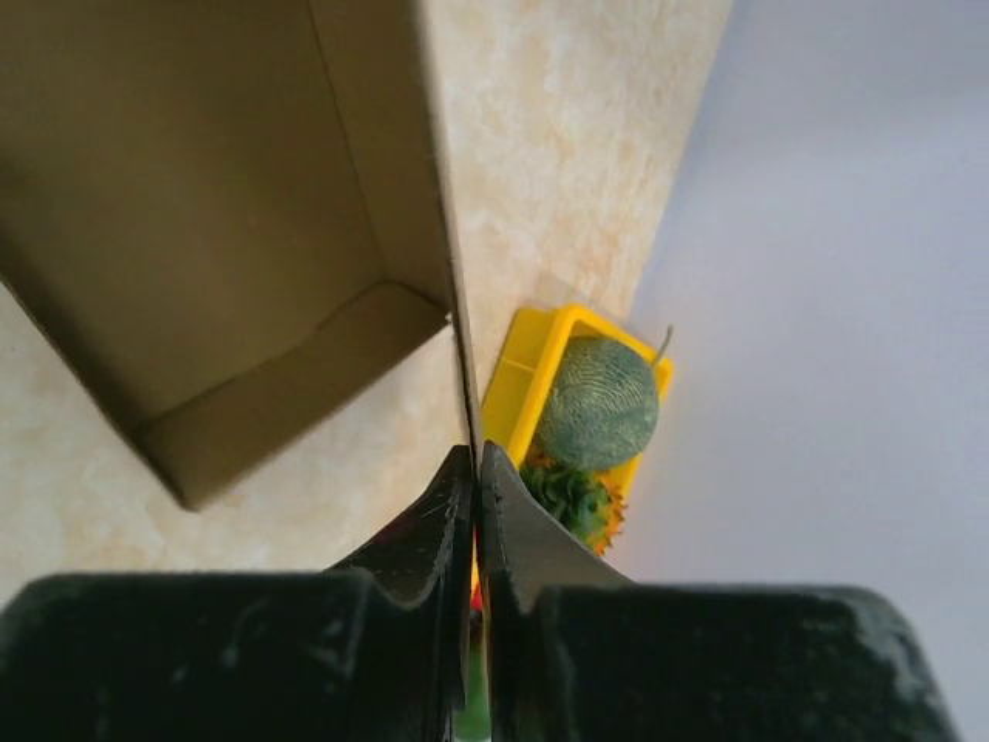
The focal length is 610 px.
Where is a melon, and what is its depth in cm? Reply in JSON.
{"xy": [598, 418], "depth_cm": 49.1}
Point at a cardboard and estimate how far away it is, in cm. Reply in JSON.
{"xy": [224, 248], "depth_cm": 29.7}
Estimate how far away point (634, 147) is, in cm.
59.5
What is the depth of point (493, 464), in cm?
12.8
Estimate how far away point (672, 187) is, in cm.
68.4
